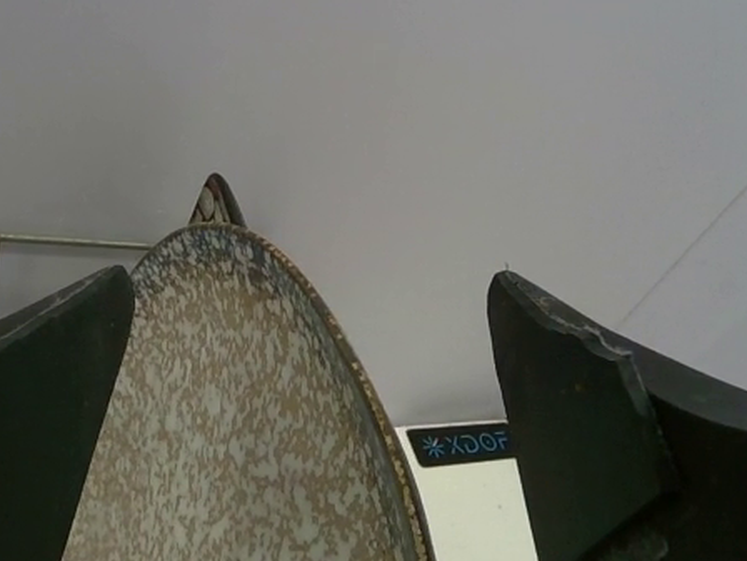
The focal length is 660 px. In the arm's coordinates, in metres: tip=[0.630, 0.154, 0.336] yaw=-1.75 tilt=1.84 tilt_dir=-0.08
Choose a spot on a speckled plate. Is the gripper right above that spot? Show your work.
Speckled plate: at (252, 480)
Where the gripper would land: (274, 367)
Gap right in the image ≈ 0.004 m
Gap up in the image ≈ -0.010 m
Image right, in the arm's axes = (cos(yaw), sin(yaw)) = (cos(-1.75), sin(-1.75)) = (-0.178, -0.984)
Image up, in the arm's axes = (-sin(yaw), cos(yaw)) = (0.984, -0.178)
Move = gap right * image right + gap up * image up = 0.004 * (-0.178, -0.984) + (-0.010) * (0.984, -0.178) = (-0.011, -0.002) m
New position = tip + move = (0.630, 0.154) + (-0.011, -0.002) = (0.619, 0.152) m
Length of the move = sqrt((-0.011)^2 + (-0.002)^2) = 0.011 m
Lined up (within 0.02 m)? 0.011 < 0.02, so yes
